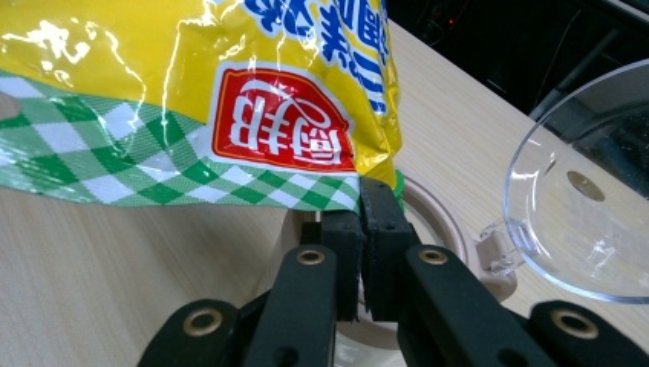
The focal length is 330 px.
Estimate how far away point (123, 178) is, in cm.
7.0
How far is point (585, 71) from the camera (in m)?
1.252
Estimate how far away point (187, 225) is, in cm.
20.7
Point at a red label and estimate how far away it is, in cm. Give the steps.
Location: (280, 124)
Opposite edges: (217, 107), (347, 130)
Apparent span = √((347 − 217)² + (130 − 107)²) = 132 px
Actual span ≈ 3.7 cm
Depth = focal length × actual span / apparent span = 330 × 3.7 / 132 = 9.2 cm
